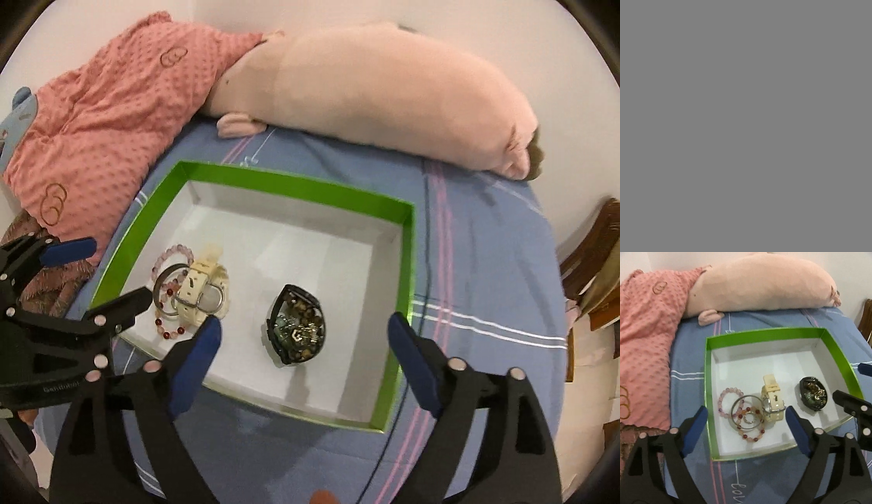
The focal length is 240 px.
The actual distance between the cream watch @ x=202, y=283 and the black watch @ x=299, y=310 is close to 9.1 cm.
From where the picture was taken, pixel x=349, y=322 is about 23.3 cm away.
Of the two, the cream watch @ x=202, y=283 and pixel x=352, y=297, the farther is pixel x=352, y=297.
